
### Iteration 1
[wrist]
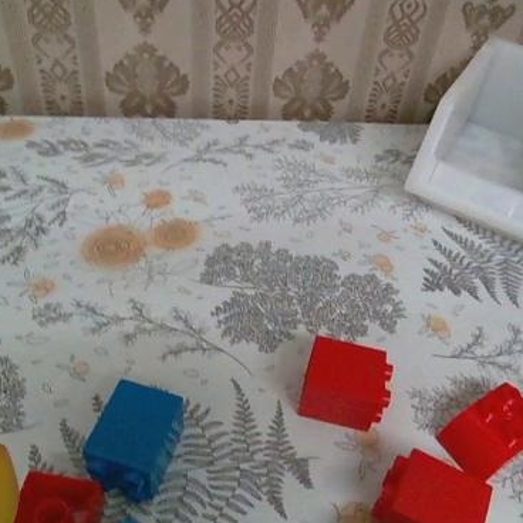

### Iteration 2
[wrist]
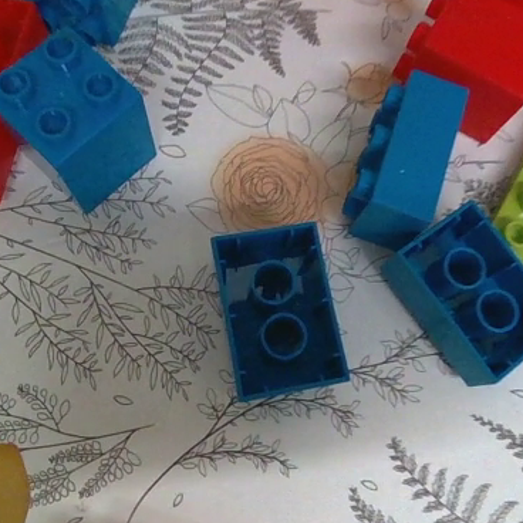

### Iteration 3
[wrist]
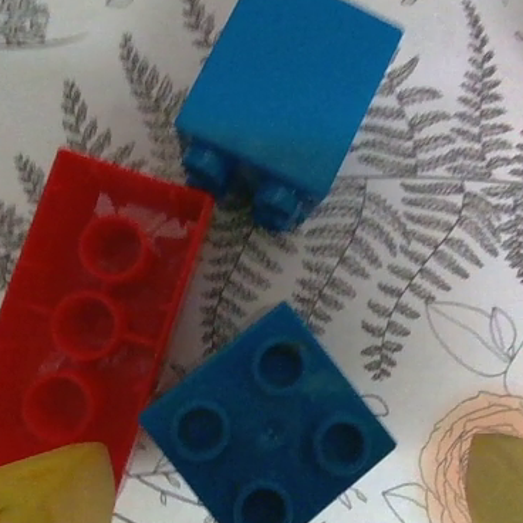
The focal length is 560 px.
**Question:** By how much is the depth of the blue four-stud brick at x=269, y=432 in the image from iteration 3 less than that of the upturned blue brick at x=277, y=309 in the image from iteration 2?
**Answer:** 7.3 centimetres.

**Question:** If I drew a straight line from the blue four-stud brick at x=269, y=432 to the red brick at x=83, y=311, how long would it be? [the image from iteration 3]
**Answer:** 4.5 centimetres.

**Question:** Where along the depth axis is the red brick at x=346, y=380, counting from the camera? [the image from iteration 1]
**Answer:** 27.5 centimetres.

